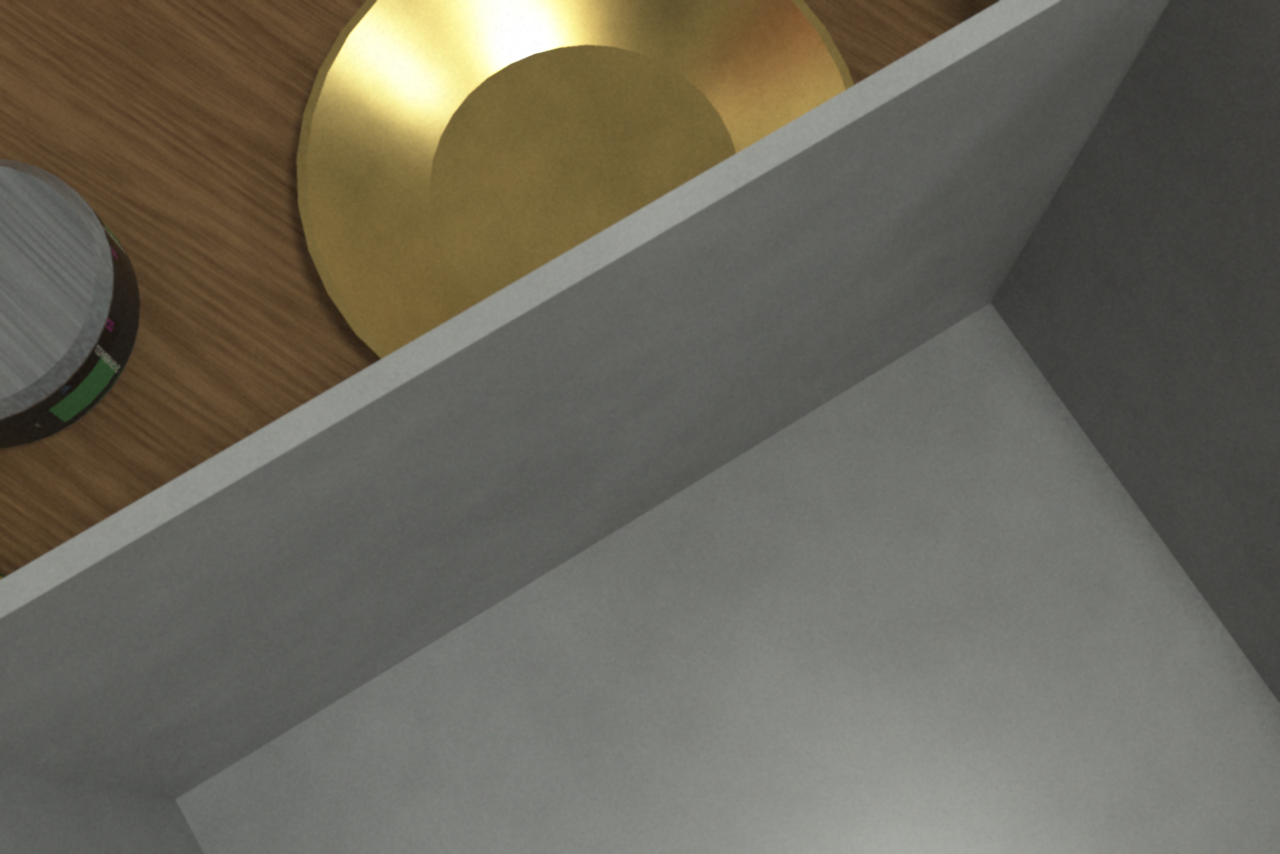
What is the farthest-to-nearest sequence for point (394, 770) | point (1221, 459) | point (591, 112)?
point (591, 112)
point (394, 770)
point (1221, 459)

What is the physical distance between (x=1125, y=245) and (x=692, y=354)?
0.12 metres

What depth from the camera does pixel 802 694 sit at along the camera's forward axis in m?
0.48

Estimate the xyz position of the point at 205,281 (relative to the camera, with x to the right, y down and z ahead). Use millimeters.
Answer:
(-138, -46, 516)

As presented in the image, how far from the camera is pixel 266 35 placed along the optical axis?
21.21 inches

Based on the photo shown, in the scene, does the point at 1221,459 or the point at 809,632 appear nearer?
the point at 1221,459

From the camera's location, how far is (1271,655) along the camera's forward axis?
46.2cm

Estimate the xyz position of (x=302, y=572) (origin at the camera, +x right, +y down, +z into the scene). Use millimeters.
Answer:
(-71, 31, 341)

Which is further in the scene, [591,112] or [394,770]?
[591,112]

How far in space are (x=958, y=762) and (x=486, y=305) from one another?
255mm

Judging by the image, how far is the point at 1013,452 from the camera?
0.50m

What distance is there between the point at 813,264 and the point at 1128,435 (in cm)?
15.8

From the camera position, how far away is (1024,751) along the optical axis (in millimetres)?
472

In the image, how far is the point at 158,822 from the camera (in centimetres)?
43.9

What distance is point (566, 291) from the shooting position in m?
0.28

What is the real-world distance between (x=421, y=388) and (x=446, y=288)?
0.23m

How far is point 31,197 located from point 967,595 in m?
0.30

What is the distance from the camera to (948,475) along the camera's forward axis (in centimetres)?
49.4

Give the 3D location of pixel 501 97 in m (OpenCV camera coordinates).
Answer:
(-0.045, -0.107, 0.528)

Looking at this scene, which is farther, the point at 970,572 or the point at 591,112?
the point at 591,112

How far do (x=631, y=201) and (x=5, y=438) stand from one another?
0.673ft

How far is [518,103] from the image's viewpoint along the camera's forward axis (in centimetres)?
52.7

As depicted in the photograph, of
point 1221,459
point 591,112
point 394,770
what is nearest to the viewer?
point 1221,459
